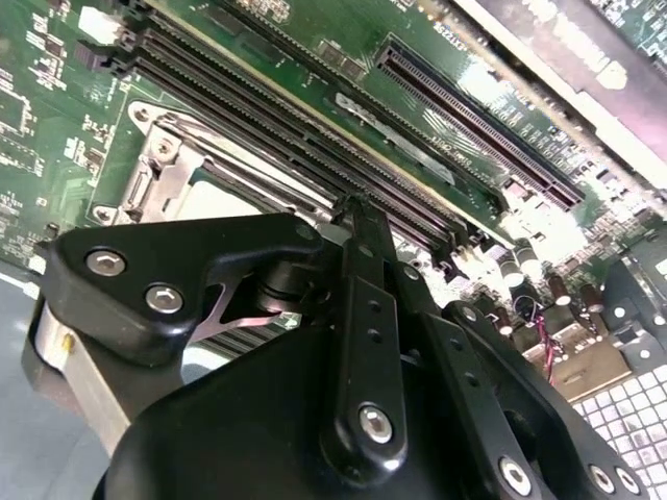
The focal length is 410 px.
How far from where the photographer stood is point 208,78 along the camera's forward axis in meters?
0.14

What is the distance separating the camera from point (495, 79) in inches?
5.26

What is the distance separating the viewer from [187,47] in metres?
0.13

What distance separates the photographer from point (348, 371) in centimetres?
7.2

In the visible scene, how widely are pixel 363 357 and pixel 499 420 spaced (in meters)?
0.03

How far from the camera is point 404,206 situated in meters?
0.16

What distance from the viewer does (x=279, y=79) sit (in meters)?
0.11

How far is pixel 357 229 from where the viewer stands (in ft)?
0.43

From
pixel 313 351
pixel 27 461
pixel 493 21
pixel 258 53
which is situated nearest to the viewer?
pixel 493 21

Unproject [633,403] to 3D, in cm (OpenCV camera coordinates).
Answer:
(12.0, 6.2, 16.2)

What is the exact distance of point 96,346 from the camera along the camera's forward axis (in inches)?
2.81

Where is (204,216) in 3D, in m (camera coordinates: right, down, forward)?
(-0.052, -0.012, 0.168)

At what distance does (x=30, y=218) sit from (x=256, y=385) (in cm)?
17.7

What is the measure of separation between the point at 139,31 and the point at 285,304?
3.74 inches

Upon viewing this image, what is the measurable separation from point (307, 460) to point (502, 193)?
0.13 metres

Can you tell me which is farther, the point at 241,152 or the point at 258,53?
the point at 241,152

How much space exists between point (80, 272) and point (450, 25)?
7.2 cm

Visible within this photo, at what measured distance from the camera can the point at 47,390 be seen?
8.4 centimetres

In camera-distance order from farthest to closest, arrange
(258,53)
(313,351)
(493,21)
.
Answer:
(258,53)
(313,351)
(493,21)

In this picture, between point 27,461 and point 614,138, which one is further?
point 27,461

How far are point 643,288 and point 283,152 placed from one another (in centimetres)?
14.9

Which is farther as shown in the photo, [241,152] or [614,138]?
[241,152]

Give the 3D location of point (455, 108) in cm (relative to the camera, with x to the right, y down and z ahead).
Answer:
(3.9, -4.4, 13.1)
